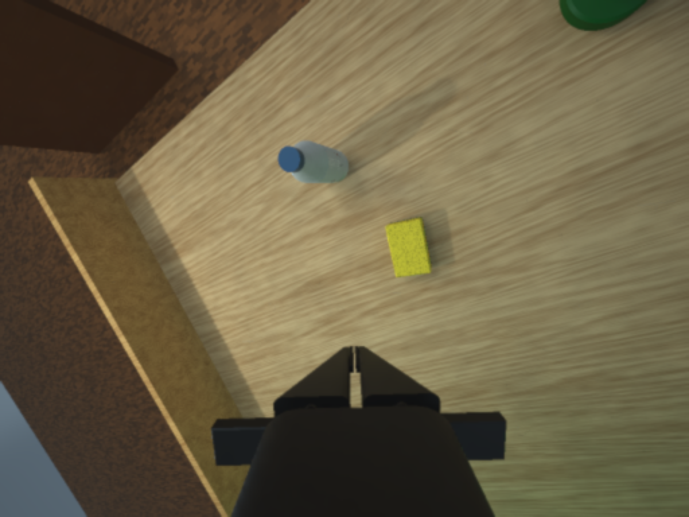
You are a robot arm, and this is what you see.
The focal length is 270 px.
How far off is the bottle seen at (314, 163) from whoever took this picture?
34.8 centimeters
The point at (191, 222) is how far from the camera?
59.6 centimeters
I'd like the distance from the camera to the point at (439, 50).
37.3 centimeters
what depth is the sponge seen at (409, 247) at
42.2 centimeters
